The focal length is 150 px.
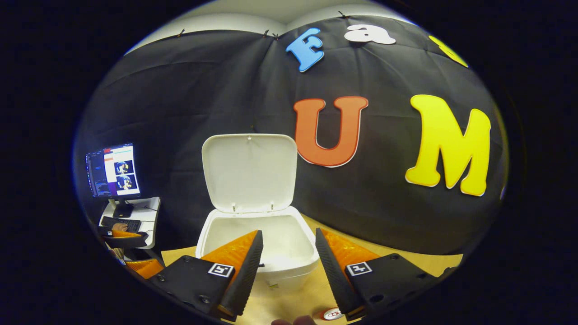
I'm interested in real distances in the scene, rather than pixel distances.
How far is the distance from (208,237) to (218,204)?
8.8 centimetres

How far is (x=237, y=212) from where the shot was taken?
0.957 ft

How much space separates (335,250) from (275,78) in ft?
2.593

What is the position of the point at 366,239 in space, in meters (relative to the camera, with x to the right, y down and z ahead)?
(0.309, 0.330, 0.452)

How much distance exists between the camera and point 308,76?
492mm

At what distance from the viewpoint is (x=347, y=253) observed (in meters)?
0.086

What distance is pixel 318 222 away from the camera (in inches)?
24.50

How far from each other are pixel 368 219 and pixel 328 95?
518 mm

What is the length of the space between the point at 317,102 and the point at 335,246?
52.2cm

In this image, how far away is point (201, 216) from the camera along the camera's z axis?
71.3 centimetres

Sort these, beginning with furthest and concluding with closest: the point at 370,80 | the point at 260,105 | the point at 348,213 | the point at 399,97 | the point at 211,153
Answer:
the point at 260,105
the point at 348,213
the point at 370,80
the point at 399,97
the point at 211,153

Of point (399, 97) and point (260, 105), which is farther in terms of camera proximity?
point (260, 105)

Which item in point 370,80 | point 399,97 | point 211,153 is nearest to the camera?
point 211,153

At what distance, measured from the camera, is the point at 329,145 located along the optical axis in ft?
1.606

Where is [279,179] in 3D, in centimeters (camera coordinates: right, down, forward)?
(-2.2, 3.0, 29.1)

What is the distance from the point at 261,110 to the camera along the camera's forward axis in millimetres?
703

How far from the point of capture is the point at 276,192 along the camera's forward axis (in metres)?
0.298

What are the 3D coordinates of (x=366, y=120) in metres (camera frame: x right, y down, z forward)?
(0.232, -0.160, 0.375)

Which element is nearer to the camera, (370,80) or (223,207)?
(223,207)

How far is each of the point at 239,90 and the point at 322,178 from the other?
66.6 cm

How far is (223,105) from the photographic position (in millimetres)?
595

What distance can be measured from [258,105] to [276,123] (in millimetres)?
199

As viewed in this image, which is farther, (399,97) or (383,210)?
(383,210)
